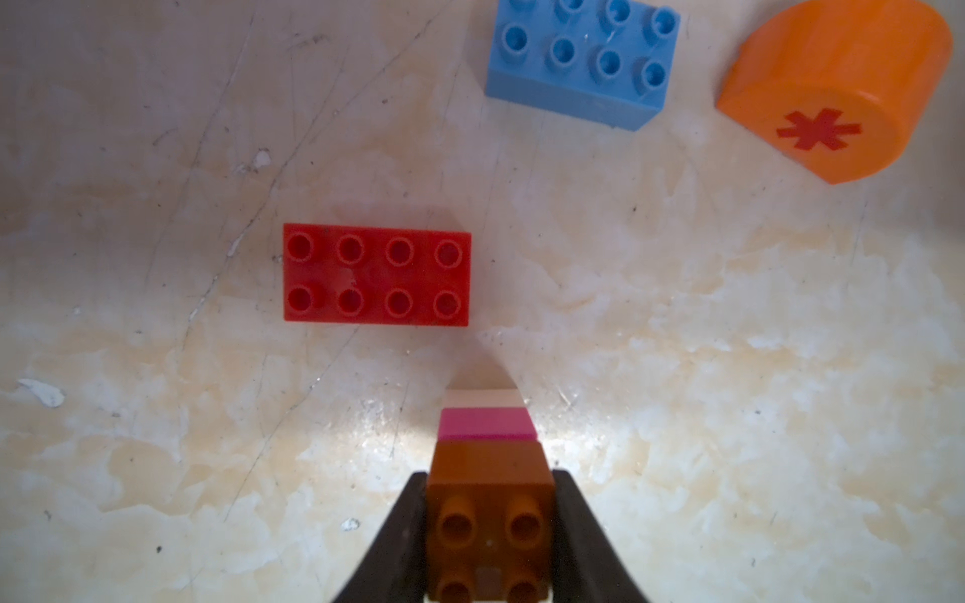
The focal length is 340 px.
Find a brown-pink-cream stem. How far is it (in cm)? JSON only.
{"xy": [485, 426], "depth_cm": 10.8}
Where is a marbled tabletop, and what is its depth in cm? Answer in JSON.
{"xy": [156, 418], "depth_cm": 13.4}
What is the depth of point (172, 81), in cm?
12.5
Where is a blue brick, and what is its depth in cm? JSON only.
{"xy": [579, 57], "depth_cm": 11.8}
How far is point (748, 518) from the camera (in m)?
0.157
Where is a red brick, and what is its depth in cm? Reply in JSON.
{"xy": [375, 274], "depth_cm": 11.6}
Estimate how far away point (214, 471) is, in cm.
13.7
